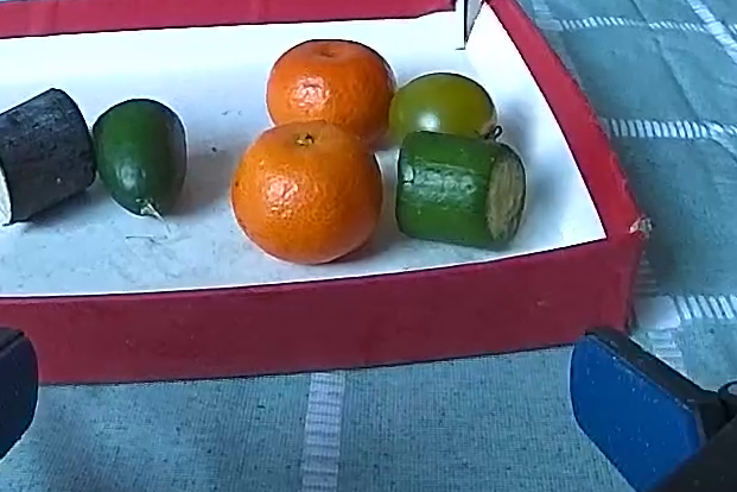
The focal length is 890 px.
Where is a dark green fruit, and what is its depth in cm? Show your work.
Location: (139, 140)
Endpoints: (138, 99), (138, 214)
Size in the image = 214 − 99 = 115 px
Actual size ≈ 3.6 cm
Depth = focal length × actual size / size in the image = 890 × 3.6 / 115 = 27.9 cm
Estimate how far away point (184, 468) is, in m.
0.19
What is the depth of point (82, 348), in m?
0.20
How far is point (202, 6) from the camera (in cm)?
35.6
